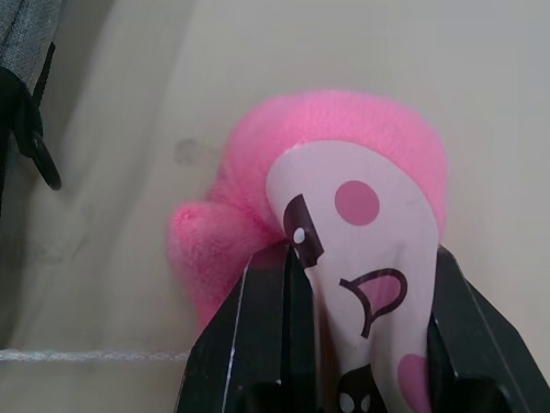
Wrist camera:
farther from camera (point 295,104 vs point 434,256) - point 295,104
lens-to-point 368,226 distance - 7.1 centimetres
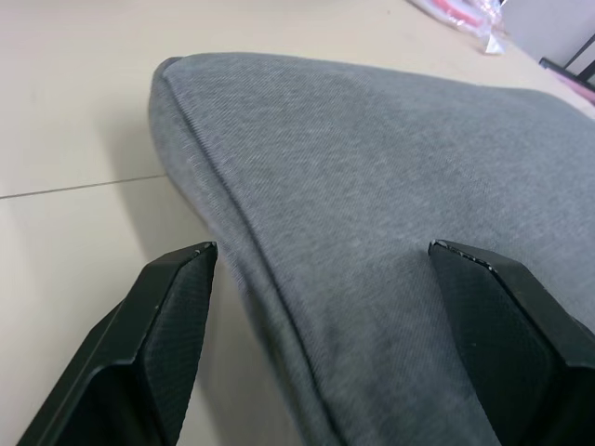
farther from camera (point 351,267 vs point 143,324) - point 351,267
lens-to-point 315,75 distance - 13.3 centimetres
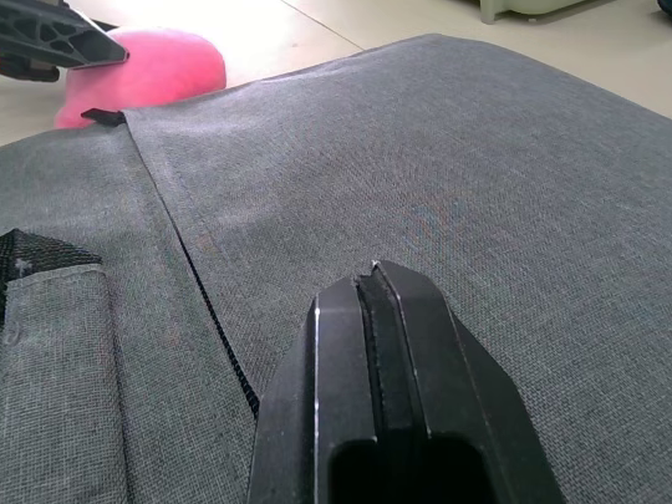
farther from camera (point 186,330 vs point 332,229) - point 332,229
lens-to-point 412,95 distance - 19.2 centimetres
